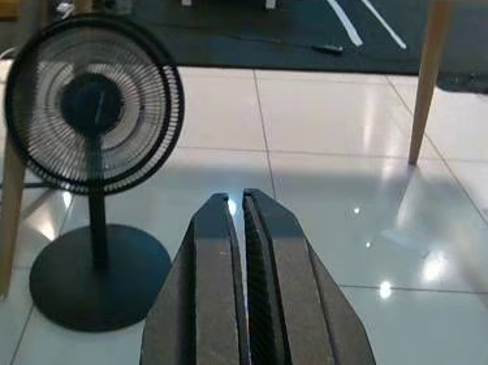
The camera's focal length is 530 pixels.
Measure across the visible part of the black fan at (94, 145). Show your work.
Real size ~ 58.2 cm
Opposite edges: (94, 14), (94, 330)
Size in the image = 330 - 14 = 316 px
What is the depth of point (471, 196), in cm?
137.2
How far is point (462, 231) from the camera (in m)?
1.248
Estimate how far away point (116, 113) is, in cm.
88.5
